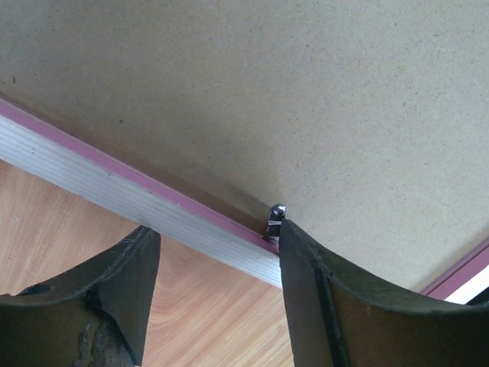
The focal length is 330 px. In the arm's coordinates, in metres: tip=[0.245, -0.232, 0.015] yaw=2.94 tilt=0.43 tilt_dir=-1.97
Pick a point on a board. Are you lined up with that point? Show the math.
Board: pixel (274, 92)
Going straight down, the gripper lands at: (219, 225)
Error right in the picture ≈ 0.022 m
Error up in the picture ≈ 0.059 m
Picture right, in the arm's axes = (cos(yaw), sin(yaw)) = (cos(2.94), sin(2.94)) = (-0.980, 0.200)
Picture up, in the arm's axes = (-sin(yaw), cos(yaw)) = (-0.200, -0.980)
Move = error right * picture right + error up * picture up = 0.022 * (-0.980, 0.200) + 0.059 * (-0.200, -0.980) = (-0.033, -0.053) m
Goal = tip + move = (0.245, -0.232) + (-0.033, -0.053) = (0.212, -0.285) m
Length of the move = sqrt((-0.033)^2 + (-0.053)^2) = 0.062 m
Lined up (within 0.02 m)? 0.062 >= 0.02, so no
